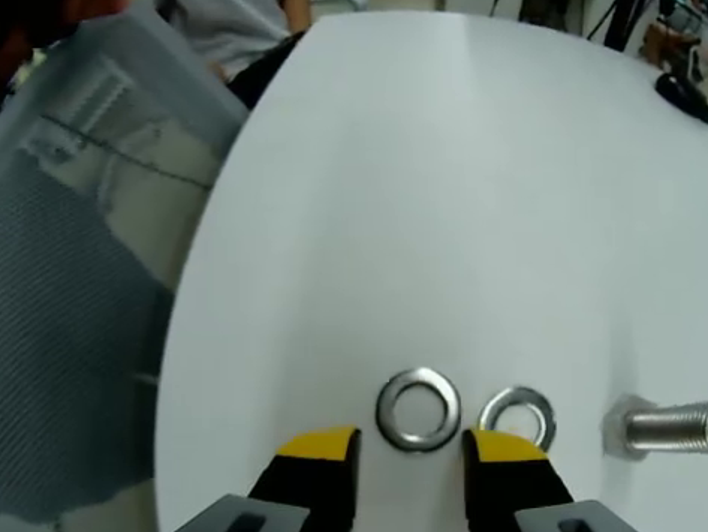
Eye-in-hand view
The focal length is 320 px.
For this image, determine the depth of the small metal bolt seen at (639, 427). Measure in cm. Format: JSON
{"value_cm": 9.5}
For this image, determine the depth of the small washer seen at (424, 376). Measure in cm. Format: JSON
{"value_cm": 12.6}
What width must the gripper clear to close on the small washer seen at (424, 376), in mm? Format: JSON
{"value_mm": 34}
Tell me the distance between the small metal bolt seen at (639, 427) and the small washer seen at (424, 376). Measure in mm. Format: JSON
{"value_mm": 98}
